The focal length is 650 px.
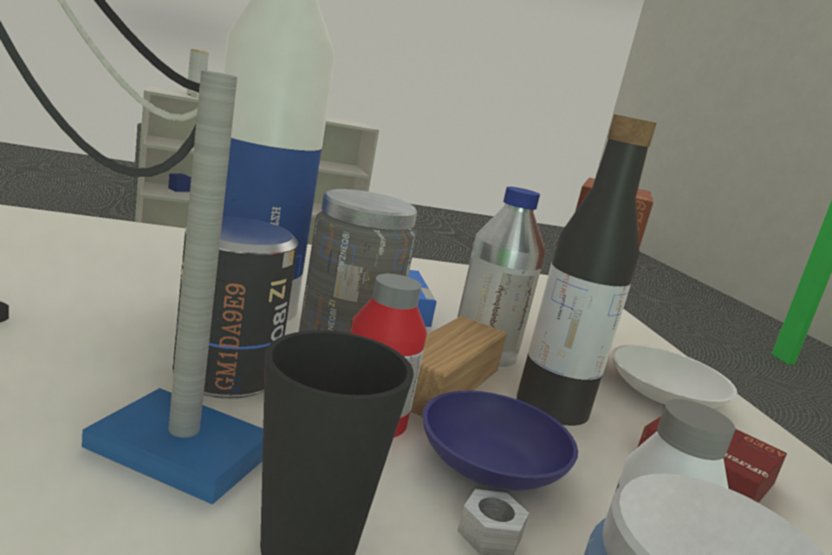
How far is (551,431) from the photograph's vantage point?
1.452ft

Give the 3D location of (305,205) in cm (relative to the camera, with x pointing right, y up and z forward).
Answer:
(-9.5, 6.1, 55.3)

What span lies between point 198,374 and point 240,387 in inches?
3.32

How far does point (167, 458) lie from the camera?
13.46 inches

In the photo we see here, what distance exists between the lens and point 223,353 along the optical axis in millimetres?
423

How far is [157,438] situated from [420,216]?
4367 millimetres

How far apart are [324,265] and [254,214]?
0.078m

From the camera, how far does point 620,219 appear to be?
1.500ft

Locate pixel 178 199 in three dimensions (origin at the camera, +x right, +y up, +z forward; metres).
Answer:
(-0.722, 0.235, 1.959)

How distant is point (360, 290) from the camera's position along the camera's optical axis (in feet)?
1.651

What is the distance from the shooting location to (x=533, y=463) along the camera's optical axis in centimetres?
42.7

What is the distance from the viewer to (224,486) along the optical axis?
0.340m

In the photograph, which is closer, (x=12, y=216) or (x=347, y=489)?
(x=347, y=489)

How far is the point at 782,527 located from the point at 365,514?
6.75 inches

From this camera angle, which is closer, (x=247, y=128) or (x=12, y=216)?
(x=247, y=128)

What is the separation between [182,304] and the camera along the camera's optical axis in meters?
0.340

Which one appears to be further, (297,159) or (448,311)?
(448,311)
